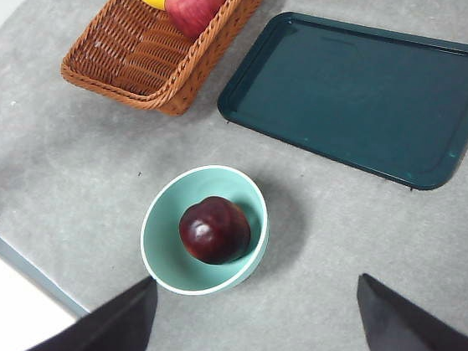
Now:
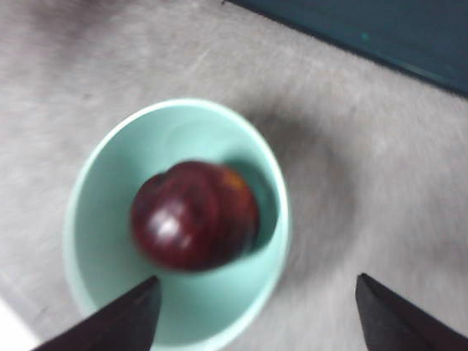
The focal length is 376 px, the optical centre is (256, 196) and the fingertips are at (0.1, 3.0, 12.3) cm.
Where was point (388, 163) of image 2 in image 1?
[321, 202]
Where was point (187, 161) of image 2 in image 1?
[212, 196]
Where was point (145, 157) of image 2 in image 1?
[184, 199]
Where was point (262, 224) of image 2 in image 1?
[251, 237]
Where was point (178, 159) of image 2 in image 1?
[206, 196]
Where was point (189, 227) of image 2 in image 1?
[213, 227]
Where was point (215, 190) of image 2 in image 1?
[228, 209]
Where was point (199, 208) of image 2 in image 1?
[220, 217]
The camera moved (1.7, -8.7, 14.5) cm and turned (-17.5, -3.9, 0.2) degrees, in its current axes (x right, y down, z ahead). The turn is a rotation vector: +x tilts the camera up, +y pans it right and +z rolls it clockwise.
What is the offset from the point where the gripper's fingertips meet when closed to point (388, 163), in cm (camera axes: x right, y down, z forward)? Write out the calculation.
Match in image 1: (321, 202)
Lens distortion: small
With the camera's turn undone = (321, 202) rotated by (17.5, 3.9, -0.2) degrees = (351, 83)
Parallax in y = 83 - 163 = -80 px
Pixels from centre = 83 - 196 = -113 px
Depth = (focal length × move down - pixels from centre × move ahead) / parallax = (376 × (-8.7) - (-113) × 14.5) / (-80) = (-3271.2 - (-1638.5)) / (-80) = -1632.7 / (-80) = 20.4 cm
Right of the camera = (x - centre x) × depth / focal length = (388 - 256) × 20.4 / 376 = 7.2 cm
Down from the camera = (y - centre y) × depth / focal length = (163 - 196) × 20.4 / 376 = -1.8 cm
From the fingertips = (right, down, depth) - fingertips = (7.2, -1.8, 20.4) - (0.1, 3.0, 12.3) = (7.1, -4.8, 8.1) cm
If I closed now, would that point be between the fingertips? no
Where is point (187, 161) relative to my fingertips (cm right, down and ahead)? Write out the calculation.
Match in image 1: (212, 196)
Lens distortion: small
With the camera's turn undone = (212, 196) rotated by (17.5, 3.9, -0.2) degrees = (236, 78)
Parallax in y = 78 - 161 = -83 px
Pixels from centre = 78 - 196 = -118 px
Depth = (focal length × move down - pixels from centre × move ahead) / parallax = (376 × (-8.7) - (-118) × 14.5) / (-83) = (-3271.2 - (-1711)) / (-83) = -1560.2 / (-83) = 18.8 cm
Right of the camera = (x - centre x) × depth / focal length = (187 - 256) × 18.8 / 376 = -3.5 cm
Down from the camera = (y - centre y) × depth / focal length = (161 - 196) × 18.8 / 376 = -1.8 cm
From the fingertips = (right, down, depth) - fingertips = (-3.5, -1.8, 18.8) - (0.1, 3.0, 12.3) = (-3.6, -4.8, 6.5) cm
If I closed now, would that point be between the fingertips? no
